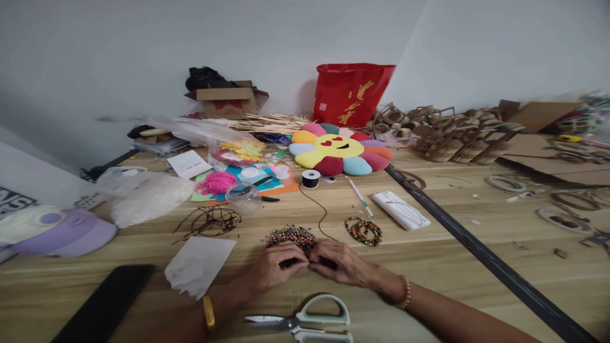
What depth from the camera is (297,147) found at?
2.217 ft

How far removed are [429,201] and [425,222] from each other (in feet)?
0.485

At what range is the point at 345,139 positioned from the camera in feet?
2.466

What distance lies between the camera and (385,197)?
0.454m

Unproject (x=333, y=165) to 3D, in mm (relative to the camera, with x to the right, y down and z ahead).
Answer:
(137, -49, 586)

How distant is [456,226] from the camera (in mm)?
402

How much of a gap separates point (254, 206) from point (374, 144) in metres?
0.674

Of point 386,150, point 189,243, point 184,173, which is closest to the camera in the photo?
point 189,243

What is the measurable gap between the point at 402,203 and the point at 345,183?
7.28 inches

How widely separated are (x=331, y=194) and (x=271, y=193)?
0.203m

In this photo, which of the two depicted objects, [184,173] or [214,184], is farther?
[184,173]

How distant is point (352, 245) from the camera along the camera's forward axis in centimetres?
34.9

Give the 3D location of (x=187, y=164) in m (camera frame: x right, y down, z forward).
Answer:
(-0.404, -0.047, 0.537)

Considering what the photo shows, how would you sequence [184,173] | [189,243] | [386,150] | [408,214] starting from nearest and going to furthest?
[189,243], [408,214], [184,173], [386,150]

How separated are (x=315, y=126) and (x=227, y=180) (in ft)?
1.855

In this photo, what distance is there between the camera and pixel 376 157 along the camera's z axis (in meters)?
0.622

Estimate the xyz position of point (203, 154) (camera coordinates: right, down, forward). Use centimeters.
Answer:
(-44.0, -12.4, 68.4)

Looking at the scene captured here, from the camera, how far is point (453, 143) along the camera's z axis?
0.617 meters

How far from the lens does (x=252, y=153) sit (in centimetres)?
62.9

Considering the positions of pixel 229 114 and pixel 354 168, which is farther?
pixel 229 114

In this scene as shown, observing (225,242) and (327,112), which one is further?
(327,112)

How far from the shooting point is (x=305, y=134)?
0.743 meters

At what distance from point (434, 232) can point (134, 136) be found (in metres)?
1.181
